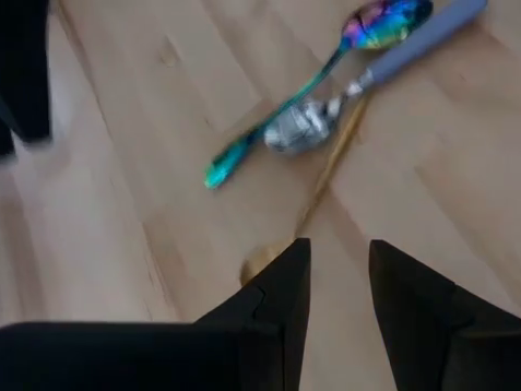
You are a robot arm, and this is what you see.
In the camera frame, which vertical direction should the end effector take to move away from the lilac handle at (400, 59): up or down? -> Down.
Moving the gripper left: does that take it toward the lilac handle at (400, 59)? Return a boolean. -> False
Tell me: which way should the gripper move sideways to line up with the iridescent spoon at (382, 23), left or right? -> Right.
